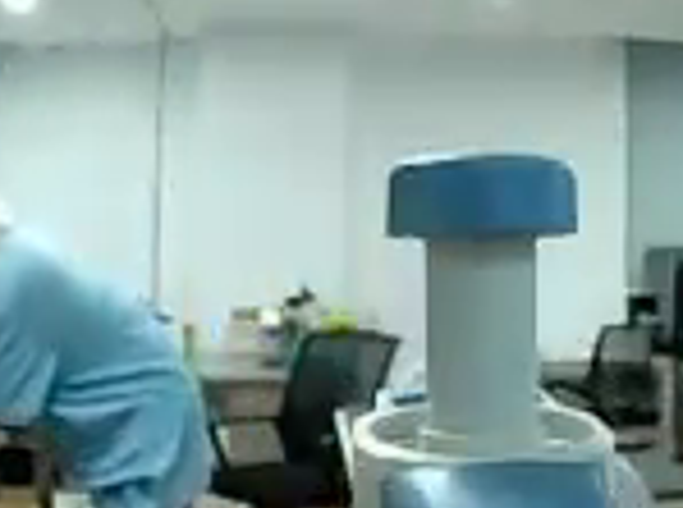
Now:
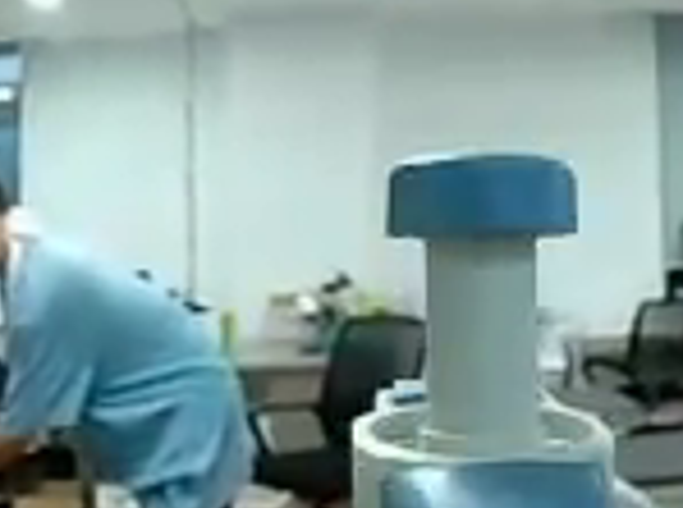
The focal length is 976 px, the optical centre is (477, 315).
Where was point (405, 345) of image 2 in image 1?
[367, 360]
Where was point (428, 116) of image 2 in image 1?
[398, 134]
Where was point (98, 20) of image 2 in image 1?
[72, 26]
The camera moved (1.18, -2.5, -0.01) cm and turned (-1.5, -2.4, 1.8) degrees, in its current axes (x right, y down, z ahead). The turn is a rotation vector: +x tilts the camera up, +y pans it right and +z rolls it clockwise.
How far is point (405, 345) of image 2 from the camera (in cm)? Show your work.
Same point in image 1: (367, 360)
Lens distortion: small
With the camera's turn undone = (367, 360) rotated by (1.5, 2.4, -1.8) degrees = (409, 337)
Shift in y = 337 - 345 = -8 px, too small to triangulate
Depth ≈ 329.1 cm
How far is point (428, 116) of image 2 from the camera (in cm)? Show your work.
Same point in image 1: (398, 134)
Lens distortion: small
With the camera's turn undone = (398, 134) rotated by (1.5, 2.4, -1.8) degrees = (433, 110)
Shift in y = 110 - 116 = -6 px, too small to triangulate
Depth ≈ 530.5 cm
